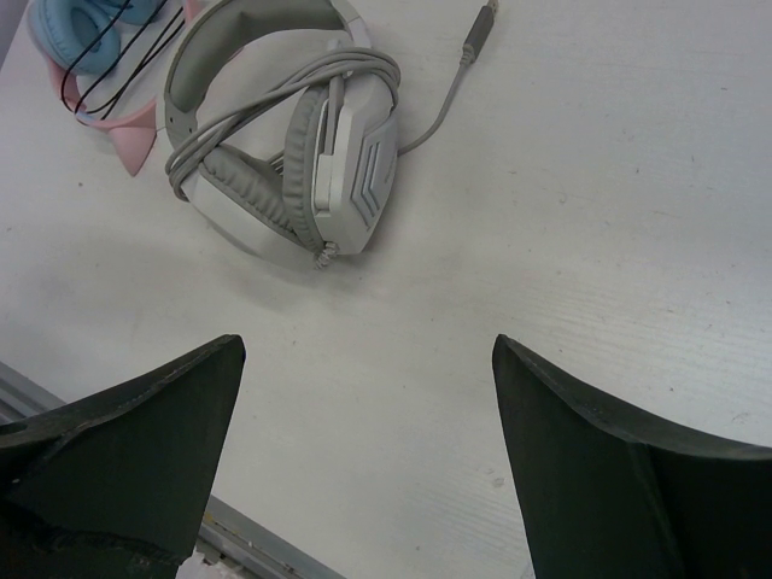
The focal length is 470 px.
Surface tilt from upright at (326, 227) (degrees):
22
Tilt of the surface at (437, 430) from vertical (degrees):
90
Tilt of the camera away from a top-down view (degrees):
25
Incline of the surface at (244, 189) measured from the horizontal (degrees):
21
